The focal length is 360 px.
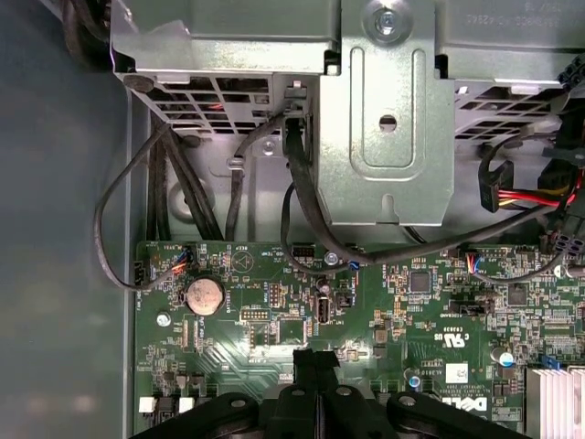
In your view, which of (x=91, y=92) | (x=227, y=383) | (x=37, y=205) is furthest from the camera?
(x=227, y=383)

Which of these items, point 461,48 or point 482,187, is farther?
point 482,187

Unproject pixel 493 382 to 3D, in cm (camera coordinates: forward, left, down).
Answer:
(20.9, -11.7, 9.3)

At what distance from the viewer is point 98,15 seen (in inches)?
4.84

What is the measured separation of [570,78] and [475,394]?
0.565 feet

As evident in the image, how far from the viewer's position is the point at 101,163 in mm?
169

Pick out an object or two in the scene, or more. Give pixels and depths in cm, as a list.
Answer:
- metal drive cage (385, 109): 12.6 cm
- coin battery (203, 294): 19.8 cm

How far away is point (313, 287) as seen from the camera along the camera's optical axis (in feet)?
0.677

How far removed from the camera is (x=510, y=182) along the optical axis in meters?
0.173

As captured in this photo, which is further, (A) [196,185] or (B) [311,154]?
(A) [196,185]

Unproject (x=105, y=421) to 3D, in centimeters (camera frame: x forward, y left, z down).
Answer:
(17.6, 9.2, 9.7)

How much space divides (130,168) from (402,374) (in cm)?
18.6

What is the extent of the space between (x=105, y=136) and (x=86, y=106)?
0.75 inches

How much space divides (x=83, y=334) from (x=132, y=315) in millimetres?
45

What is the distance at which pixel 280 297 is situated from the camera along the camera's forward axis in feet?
0.675

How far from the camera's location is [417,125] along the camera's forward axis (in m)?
0.126

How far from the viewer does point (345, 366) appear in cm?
20.6

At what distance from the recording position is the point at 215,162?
0.733ft
